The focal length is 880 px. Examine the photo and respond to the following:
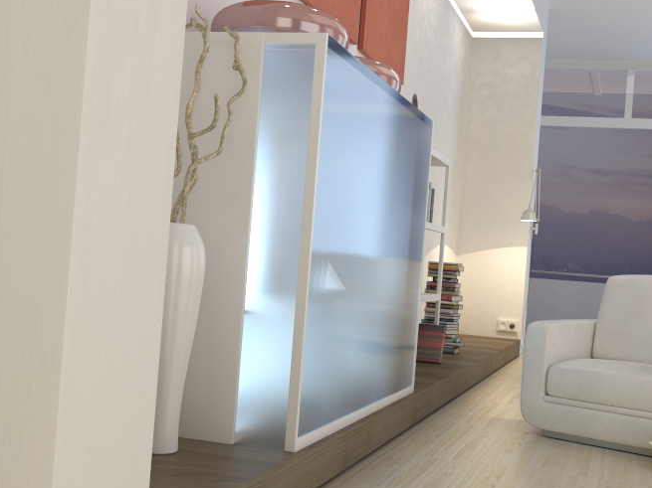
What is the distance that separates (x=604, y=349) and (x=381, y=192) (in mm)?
1829

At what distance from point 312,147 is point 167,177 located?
1.03 meters

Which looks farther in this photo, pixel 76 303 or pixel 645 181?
pixel 645 181

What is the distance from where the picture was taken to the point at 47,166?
1.69 metres

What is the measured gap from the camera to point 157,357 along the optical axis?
1.98m

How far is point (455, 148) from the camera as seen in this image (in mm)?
8468

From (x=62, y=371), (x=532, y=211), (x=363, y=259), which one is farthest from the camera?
(x=532, y=211)

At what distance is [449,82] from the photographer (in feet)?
26.3

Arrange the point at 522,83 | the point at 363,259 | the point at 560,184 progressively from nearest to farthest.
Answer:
the point at 363,259 → the point at 522,83 → the point at 560,184

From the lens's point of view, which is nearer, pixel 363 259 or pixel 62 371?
pixel 62 371

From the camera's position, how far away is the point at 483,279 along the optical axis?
345 inches

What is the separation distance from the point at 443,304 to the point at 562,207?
33.9ft

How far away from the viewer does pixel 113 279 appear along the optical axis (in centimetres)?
180

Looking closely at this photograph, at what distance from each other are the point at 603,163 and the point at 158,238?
15.9 m

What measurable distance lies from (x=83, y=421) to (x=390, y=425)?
2.41m

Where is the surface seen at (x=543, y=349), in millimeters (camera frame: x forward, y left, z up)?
(4365, -1095, -531)

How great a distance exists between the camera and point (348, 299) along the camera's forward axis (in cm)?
337

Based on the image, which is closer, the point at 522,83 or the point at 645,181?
the point at 522,83

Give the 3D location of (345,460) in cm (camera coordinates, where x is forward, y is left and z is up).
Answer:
(336, -8, -83)

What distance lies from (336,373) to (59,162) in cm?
181

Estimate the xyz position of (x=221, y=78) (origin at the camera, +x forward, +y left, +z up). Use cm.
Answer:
(306, 35, 57)

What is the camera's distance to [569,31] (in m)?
9.77

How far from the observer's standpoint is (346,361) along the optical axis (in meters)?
3.39
